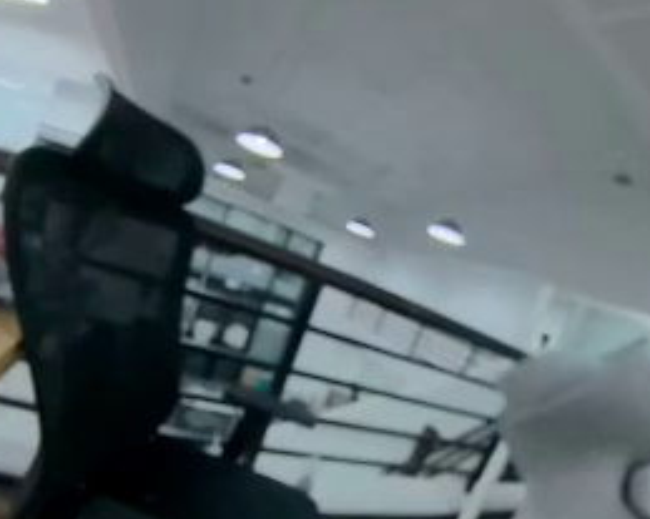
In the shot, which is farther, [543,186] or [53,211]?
[543,186]

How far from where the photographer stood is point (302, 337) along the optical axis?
133.0 centimetres

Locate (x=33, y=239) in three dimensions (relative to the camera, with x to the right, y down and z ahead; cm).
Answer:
(-38.0, -4.4, 44.0)

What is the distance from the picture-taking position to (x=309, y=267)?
4.212 feet

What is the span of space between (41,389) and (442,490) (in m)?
2.086

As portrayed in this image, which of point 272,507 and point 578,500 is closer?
point 578,500

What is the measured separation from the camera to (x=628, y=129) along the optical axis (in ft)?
9.643

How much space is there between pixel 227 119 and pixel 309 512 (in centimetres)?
539.5

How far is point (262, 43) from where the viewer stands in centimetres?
383.7

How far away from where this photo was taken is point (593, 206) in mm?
3873

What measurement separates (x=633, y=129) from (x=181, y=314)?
3946 mm

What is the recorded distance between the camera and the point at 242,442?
86.4 cm

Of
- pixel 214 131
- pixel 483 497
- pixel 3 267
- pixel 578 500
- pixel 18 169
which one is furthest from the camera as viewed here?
pixel 214 131

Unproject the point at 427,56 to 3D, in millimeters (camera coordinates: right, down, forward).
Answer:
(933, -1928, 3453)

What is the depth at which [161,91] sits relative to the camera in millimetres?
4286

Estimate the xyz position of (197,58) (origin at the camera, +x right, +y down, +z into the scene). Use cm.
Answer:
(-141.3, -231.7, 415.8)

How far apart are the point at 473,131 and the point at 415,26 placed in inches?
52.60

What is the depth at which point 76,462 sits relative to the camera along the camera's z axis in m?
0.496

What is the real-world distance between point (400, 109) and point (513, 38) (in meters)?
1.516

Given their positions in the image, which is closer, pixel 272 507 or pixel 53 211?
pixel 53 211

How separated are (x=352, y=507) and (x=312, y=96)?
4364 millimetres

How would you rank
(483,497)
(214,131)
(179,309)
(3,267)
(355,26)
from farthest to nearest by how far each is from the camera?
(214,131) > (355,26) > (483,497) > (179,309) > (3,267)

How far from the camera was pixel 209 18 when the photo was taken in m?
3.529
